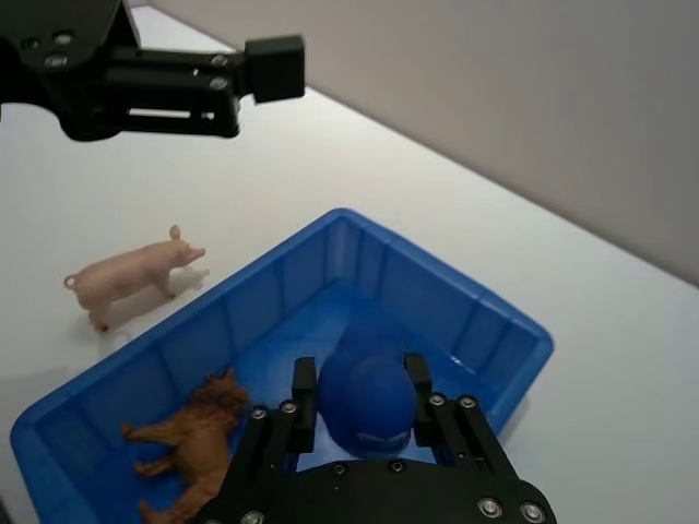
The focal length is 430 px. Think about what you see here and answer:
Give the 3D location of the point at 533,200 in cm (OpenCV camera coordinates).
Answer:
(21.5, -7.2, 49.5)

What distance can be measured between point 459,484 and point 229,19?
2.553 ft

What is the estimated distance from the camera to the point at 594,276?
0.411m

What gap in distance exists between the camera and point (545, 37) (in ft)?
1.317

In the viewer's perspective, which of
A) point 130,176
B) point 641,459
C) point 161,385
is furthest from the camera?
point 130,176

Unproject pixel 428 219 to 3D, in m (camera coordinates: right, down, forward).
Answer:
(0.085, -0.044, 0.450)

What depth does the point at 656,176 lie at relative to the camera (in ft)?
1.297

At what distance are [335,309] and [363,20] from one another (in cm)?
38.5

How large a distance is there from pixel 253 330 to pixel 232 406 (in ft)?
0.209

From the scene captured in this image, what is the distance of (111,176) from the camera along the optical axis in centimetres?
45.2

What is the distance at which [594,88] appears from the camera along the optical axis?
0.395 meters

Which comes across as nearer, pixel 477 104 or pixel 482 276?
pixel 482 276

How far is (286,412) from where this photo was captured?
0.146 m

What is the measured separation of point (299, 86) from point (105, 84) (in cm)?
5.9

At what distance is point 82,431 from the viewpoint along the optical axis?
0.749ft

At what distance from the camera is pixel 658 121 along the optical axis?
374 millimetres

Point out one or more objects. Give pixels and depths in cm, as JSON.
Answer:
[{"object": "rounded blue toy", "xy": [370, 400], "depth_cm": 14.1}]
